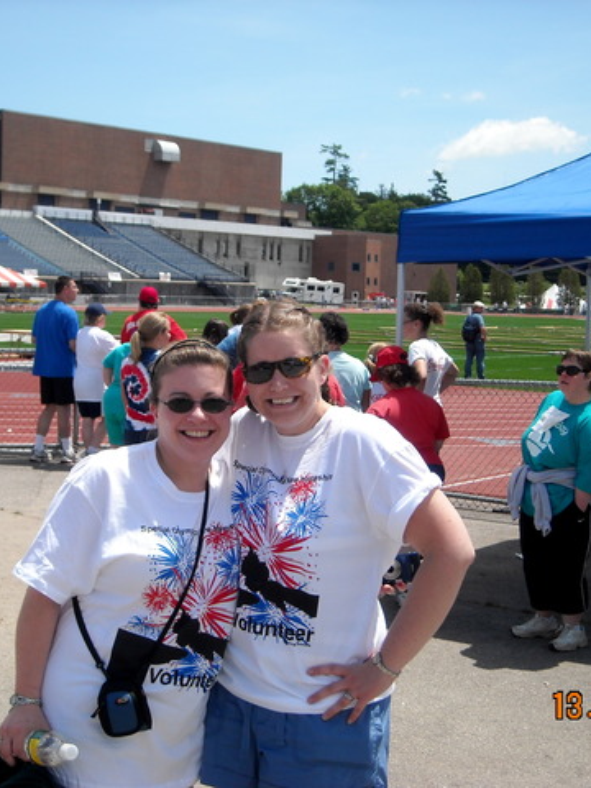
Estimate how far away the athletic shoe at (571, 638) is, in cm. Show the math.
Edge pixels: (549, 641), (588, 641)
Physical size across the line of sight ≈ 19.5 cm
Apparent size = 588 - 549 = 39 px
Focal length ≈ 1490 px
Depth = focal length * physical size / apparent size = 1490 * 19.5 / 39 = 745.0 cm
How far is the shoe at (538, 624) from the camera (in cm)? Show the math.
Edge pixels: (511, 629), (560, 626)
Physical size across the line of sight ≈ 25.7 cm
Apparent size = sqrt((560 - 511)^2 + (629 - 626)^2) = 49 px
Depth = focal length * physical size / apparent size = 1490 * 25.7 / 49 = 781.5 cm
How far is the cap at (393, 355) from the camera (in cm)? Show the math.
Edge pixels: (376, 359), (407, 354)
Physical size across the line of sight ≈ 18.8 cm
Apparent size = sqrt((407 - 376)^2 + (359 - 354)^2) = 31 px
Depth = focal length * physical size / apparent size = 1490 * 18.8 / 31 = 903.6 cm
